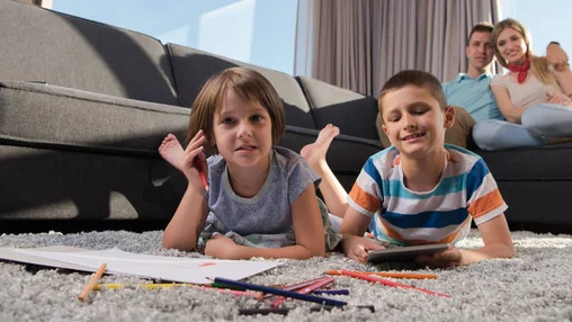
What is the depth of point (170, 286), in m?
0.61
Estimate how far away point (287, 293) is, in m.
0.57
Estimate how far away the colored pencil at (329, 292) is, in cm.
63.4
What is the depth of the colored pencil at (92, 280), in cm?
59.4
